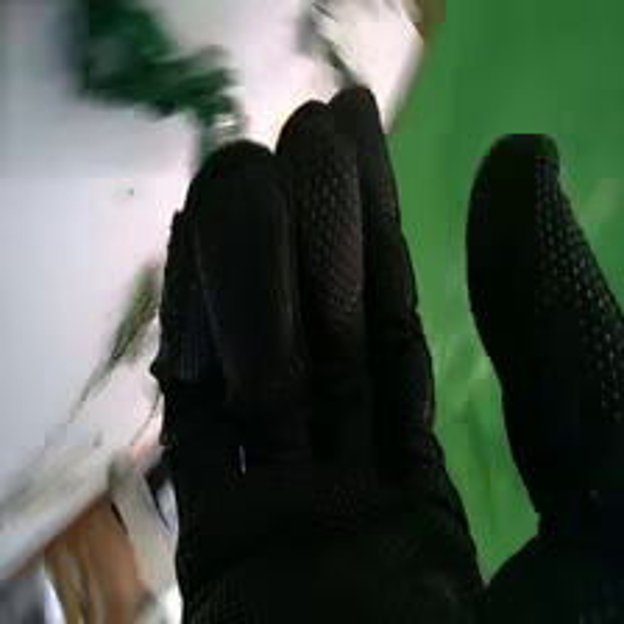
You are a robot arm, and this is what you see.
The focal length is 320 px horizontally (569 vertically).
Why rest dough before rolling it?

To relax the gluten.

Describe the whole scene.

A black gloved hand or glove-covered gripper with a dotted, textured surface fills much of the view. Behind it, a bright green surface lies on the right and a white surface with blurry green plant-like pieces on the left. Something brown shows at the lower left.

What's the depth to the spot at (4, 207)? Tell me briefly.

Roughly 4.5 inches from the viewpoint.

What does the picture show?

It shows a black textured glove shape in front of a green surface and a white area with blurry greenery.

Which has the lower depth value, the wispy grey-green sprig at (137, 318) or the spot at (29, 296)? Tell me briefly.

The nearer one is the spot at (29, 296).

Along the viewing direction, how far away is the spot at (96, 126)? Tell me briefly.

Maybe 5.0 inches.

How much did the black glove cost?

The photo can't tell me that.

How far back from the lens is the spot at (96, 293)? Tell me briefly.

Approximately 6.5 inches.

